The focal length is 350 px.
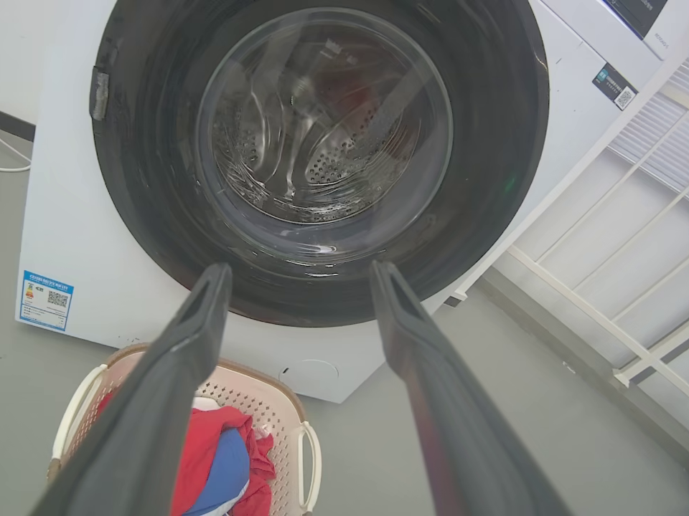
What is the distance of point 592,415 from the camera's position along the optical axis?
1.380 metres

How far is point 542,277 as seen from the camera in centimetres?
182.6

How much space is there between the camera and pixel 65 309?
1.632ft

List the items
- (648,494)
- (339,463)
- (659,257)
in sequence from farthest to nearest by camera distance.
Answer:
(659,257), (648,494), (339,463)

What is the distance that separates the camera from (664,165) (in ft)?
4.633

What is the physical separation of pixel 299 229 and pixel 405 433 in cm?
57.5

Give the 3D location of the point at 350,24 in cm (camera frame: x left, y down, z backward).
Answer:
(-0.6, -24.1, -35.2)

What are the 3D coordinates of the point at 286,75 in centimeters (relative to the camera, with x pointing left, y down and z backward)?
(6.6, -20.7, -38.7)

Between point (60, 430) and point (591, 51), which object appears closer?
point (60, 430)

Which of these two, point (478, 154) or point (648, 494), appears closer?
point (478, 154)

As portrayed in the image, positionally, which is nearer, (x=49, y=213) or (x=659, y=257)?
(x=49, y=213)

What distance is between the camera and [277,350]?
2.007ft

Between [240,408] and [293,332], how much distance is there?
147 mm

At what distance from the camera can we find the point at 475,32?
33.6 cm

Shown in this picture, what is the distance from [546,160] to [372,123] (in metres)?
0.229

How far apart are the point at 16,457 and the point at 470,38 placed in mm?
724

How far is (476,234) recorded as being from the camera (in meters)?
0.466

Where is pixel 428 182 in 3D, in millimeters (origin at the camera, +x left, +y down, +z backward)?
(-108, -98, -462)

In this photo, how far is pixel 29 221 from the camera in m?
0.409

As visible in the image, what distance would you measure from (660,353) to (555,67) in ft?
5.600

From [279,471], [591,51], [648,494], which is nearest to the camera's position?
[591,51]

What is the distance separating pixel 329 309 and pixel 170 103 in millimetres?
328

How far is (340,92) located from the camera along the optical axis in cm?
40.7
